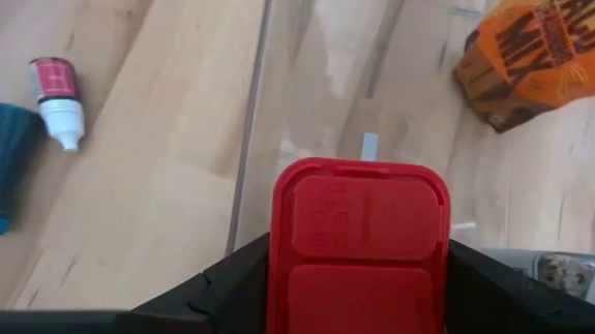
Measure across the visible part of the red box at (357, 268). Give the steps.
Physical size ≈ 4.7 cm
Edges: (270, 263), (445, 274)
Apparent size = √((445 − 270)² + (274 − 263)²) = 175 px
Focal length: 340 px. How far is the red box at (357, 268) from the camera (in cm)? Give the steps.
Depth = focal length × physical size ÷ apparent size = 340 × 4.7 ÷ 175 = 9.1 cm
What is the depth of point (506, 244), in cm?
21.5
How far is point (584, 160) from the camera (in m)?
0.233
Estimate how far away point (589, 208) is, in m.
0.228
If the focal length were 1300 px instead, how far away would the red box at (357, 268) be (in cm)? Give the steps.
Depth = focal length × physical size ÷ apparent size = 1300 × 4.7 ÷ 175 = 34.9 cm
